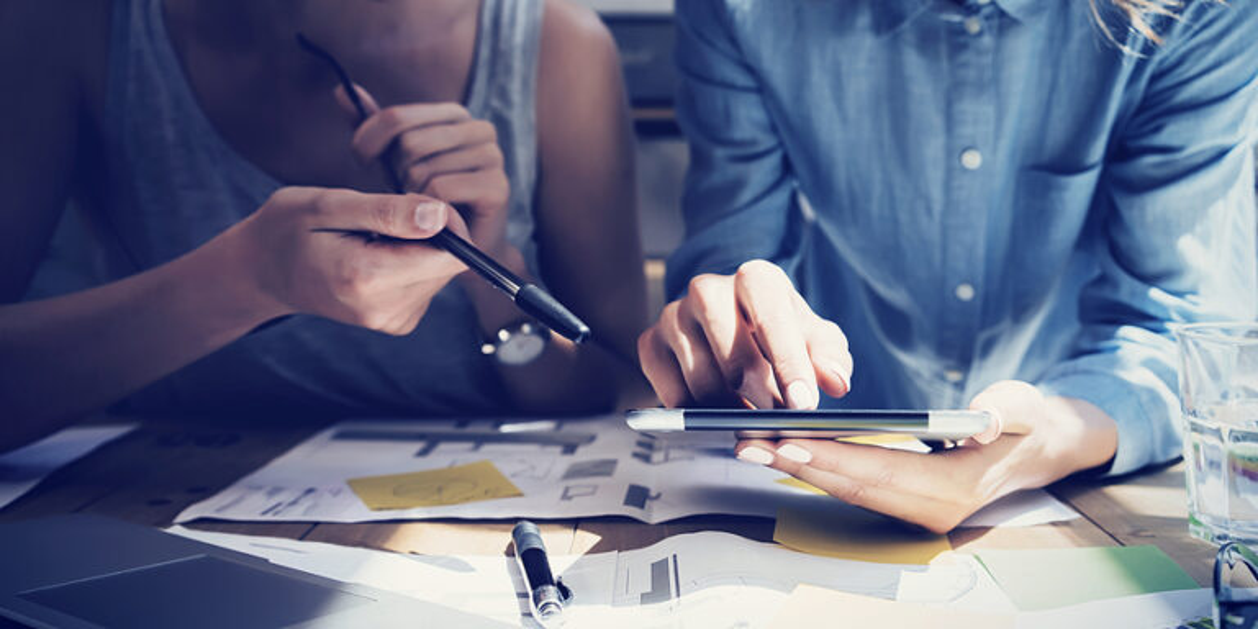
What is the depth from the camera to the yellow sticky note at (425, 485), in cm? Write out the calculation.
Edges: (356, 496), (509, 478)
Real size across the view: about 10.4 cm
Apparent size = sqrt((509 - 356)^2 + (496 - 478)^2) = 154 px
Focal length: about 870 px
Distance from the camera = focal length * real size / apparent size = 870 * 10.4 / 154 = 58.8 cm
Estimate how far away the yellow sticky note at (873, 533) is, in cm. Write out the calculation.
Edges: (773, 528), (952, 547)
Real size across the view: about 10.1 cm
Apparent size = sqrt((952 - 773)^2 + (547 - 528)^2) = 180 px
Distance from the camera = focal length * real size / apparent size = 870 * 10.1 / 180 = 48.8 cm
